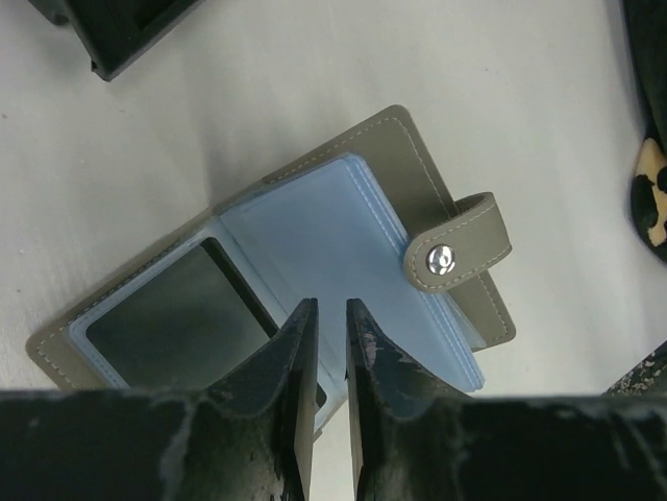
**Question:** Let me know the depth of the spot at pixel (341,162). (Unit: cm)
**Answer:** 13.5 cm.

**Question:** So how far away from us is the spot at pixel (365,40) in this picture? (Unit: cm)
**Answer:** About 22.0 cm from the camera.

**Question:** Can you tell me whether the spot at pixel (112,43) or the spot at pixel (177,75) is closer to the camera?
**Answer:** the spot at pixel (112,43)

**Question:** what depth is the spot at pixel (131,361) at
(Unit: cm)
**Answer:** Its depth is about 14.8 cm.

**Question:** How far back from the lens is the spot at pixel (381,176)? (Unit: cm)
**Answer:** Close to 15.5 cm.

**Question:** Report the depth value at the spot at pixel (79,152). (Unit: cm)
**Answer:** The spot at pixel (79,152) sits about 15.2 cm away.

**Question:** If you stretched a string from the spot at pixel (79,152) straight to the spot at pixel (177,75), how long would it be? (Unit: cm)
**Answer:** Somewhere around 4.6 cm.

